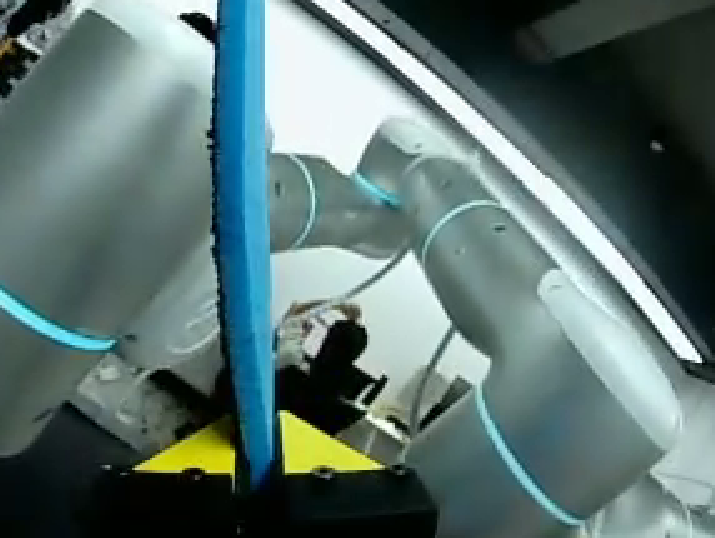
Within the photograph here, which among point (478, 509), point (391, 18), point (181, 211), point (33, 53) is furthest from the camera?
point (391, 18)

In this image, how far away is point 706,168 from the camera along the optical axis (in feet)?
10.225

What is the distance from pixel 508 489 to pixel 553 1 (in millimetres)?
2904

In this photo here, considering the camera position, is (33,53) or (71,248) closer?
(71,248)

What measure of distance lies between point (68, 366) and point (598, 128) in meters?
3.702

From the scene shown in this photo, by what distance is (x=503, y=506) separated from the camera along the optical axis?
0.907 feet

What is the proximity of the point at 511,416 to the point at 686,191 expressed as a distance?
4.100 metres

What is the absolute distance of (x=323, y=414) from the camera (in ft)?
7.426

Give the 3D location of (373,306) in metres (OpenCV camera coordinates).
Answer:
(0.107, 0.242, 3.406)

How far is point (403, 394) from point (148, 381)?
166.9cm

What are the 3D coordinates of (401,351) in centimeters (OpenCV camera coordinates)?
(29.8, 54.8, 349.3)

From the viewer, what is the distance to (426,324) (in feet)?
11.566

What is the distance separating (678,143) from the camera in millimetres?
3120

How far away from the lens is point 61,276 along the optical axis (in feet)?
0.508

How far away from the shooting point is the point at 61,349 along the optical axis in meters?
0.166

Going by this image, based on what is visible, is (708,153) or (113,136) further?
(708,153)

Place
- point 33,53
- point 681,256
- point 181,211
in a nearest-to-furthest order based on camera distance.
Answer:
point 181,211, point 33,53, point 681,256

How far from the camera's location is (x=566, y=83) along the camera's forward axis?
3.161 meters

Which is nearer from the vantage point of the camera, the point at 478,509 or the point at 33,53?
the point at 478,509

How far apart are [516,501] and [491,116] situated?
3.094 metres

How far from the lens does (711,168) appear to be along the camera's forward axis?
10.064 ft

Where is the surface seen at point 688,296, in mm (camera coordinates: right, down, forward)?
(2794, 299, 3803)

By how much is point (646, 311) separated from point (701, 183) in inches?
42.02
